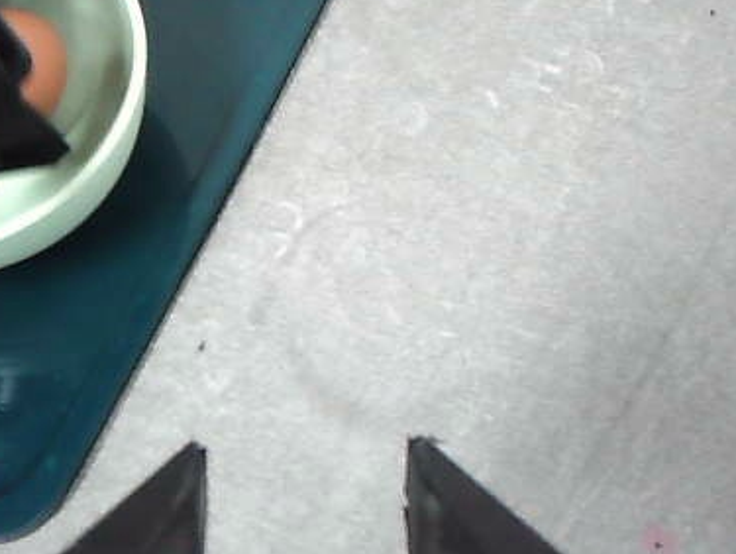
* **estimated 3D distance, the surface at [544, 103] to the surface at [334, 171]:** 8 centimeters.
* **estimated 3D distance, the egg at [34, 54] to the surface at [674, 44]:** 24 centimeters.
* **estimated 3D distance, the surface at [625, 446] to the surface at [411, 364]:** 7 centimeters.
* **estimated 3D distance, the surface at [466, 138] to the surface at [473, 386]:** 9 centimeters.
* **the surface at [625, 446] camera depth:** 30 centimeters.
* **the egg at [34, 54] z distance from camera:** 29 centimeters.
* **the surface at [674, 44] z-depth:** 35 centimeters.
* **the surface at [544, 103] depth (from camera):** 34 centimeters.
